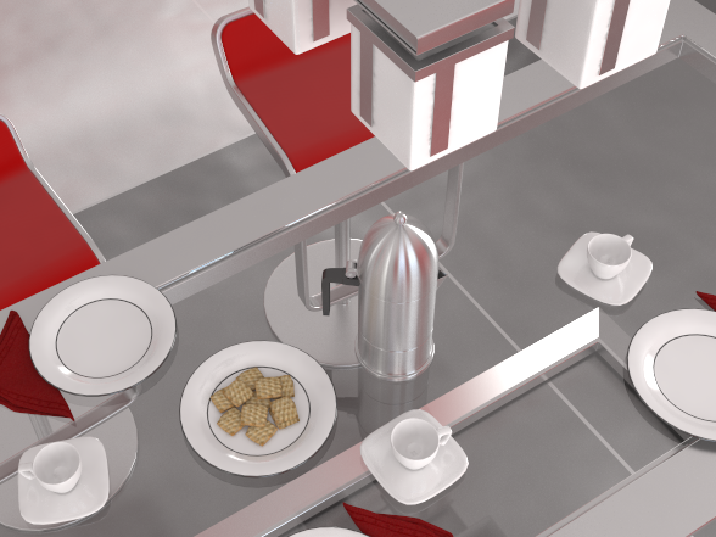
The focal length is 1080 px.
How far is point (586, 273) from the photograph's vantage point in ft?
5.39

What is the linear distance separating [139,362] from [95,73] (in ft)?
7.04

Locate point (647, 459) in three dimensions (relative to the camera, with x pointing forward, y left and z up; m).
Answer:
(1.46, -0.37, -0.25)

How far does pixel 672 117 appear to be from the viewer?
1871 mm

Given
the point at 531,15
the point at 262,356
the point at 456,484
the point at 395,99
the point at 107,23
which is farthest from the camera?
the point at 107,23

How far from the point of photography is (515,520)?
140 cm

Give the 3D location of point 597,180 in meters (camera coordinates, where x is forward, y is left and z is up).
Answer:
(1.78, -0.38, 0.14)

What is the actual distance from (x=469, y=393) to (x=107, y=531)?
52 cm

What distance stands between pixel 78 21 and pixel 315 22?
2.80 m

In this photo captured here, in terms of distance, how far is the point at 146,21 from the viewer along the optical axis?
11.9 feet

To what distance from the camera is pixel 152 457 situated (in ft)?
4.76

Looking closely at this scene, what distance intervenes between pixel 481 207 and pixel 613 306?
0.86 ft

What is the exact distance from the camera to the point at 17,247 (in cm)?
202

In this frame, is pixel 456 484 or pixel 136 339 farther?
pixel 136 339

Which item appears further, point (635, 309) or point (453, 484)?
point (635, 309)

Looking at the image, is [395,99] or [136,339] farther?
[136,339]

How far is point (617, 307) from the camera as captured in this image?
1.61 meters

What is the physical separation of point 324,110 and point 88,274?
0.79 meters

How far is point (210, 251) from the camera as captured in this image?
1677 millimetres

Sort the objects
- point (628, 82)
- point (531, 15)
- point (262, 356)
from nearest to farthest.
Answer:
point (531, 15) → point (262, 356) → point (628, 82)

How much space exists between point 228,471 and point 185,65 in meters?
2.30

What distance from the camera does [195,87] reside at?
342cm

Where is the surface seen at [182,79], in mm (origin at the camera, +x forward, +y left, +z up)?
(3443, 570, 612)
